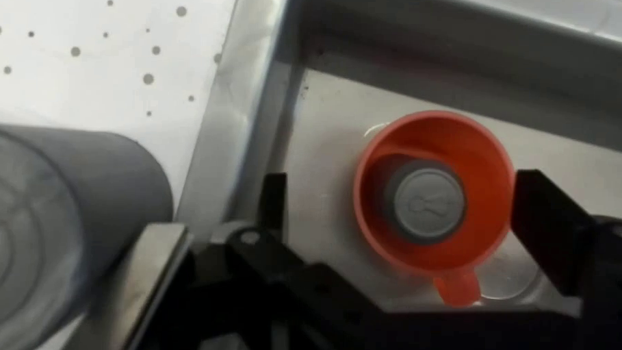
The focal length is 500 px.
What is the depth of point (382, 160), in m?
0.187
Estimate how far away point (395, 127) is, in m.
0.180
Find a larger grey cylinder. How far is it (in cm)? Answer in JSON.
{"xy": [14, 248], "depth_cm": 9.3}
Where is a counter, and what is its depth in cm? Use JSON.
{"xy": [89, 16], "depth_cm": 15.1}
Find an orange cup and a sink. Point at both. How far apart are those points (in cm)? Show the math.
Orange cup: pixel (485, 179), depth ≈ 17.8 cm
Sink: pixel (566, 5), depth ≈ 15.1 cm
Offset in the image plane ≈ 5.7 cm
Depth offset = 17.8 - 15.1 = 2.7 cm
Total distance = sqrt(offset in the image plane^2 + depth offset^2) = sqrt(5.7^2 + 2.7^2) = 6.3 cm
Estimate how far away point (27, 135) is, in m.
0.099
